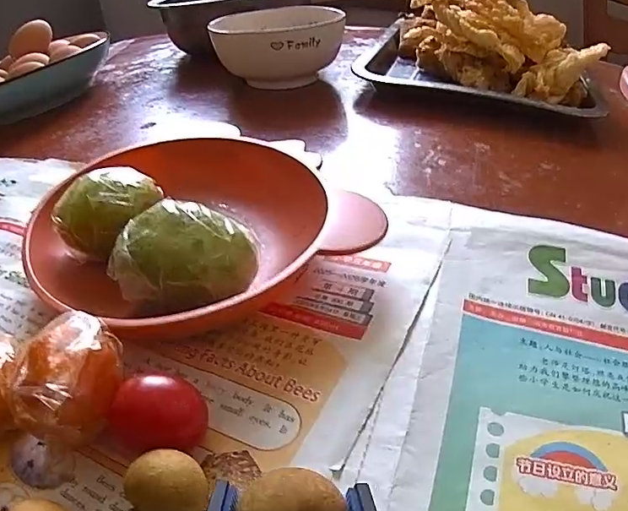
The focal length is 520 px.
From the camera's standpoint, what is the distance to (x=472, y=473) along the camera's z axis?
142 mm

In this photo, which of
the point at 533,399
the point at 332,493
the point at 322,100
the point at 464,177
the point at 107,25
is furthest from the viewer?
the point at 107,25

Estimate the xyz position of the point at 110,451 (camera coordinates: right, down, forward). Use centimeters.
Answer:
(-6.8, 6.3, 15.3)

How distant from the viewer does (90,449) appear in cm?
15.4

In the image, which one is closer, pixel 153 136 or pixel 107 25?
pixel 153 136

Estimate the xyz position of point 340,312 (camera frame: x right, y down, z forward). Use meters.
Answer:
(0.010, 0.022, 0.200)

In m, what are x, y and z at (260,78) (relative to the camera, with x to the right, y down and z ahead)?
(-0.042, -0.148, 0.410)

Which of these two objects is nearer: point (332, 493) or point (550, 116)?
point (332, 493)

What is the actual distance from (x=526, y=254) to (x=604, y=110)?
215mm

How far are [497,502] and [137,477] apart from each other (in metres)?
0.10

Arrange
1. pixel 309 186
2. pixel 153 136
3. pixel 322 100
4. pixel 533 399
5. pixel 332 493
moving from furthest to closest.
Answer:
pixel 322 100 > pixel 153 136 > pixel 309 186 > pixel 533 399 > pixel 332 493

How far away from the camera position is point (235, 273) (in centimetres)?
18.3

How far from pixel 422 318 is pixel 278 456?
0.08 metres

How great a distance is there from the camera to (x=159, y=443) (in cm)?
13.7

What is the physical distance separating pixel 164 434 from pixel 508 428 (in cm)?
10.9

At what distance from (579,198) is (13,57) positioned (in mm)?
559

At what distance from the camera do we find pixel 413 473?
0.470 ft

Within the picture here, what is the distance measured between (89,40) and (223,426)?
0.50 metres

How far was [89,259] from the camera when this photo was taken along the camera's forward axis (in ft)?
0.74

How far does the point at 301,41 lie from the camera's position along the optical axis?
0.38 m

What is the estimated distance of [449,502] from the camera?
135 millimetres

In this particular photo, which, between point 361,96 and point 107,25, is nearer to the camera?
point 361,96

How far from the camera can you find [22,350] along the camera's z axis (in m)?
0.15
